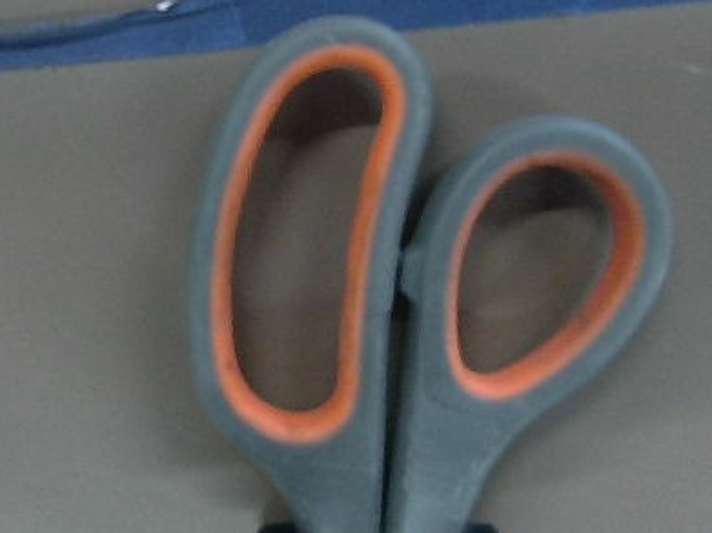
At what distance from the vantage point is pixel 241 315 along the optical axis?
0.146 meters

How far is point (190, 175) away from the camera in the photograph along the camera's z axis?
143 millimetres

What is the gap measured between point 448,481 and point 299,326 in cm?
3.7

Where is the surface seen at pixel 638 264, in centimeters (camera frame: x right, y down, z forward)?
(4.8, 0.0, 14.7)

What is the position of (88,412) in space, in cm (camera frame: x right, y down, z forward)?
(-4.7, 2.5, 14.5)

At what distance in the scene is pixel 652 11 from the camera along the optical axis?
149mm

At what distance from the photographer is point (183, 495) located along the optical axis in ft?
0.487

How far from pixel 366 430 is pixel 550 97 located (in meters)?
0.065

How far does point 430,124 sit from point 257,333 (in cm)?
4.6

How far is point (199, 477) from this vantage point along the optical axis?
0.149m

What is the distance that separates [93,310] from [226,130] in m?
0.039

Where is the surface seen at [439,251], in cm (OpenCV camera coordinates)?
(1.4, -0.2, 13.8)

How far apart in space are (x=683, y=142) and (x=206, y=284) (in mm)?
87

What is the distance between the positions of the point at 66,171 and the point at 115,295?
0.022 meters

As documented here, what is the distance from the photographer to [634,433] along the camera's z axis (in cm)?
15.7

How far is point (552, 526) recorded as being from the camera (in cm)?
15.7

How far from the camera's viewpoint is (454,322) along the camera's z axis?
0.464 ft

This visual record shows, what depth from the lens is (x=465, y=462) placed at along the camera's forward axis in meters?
0.144
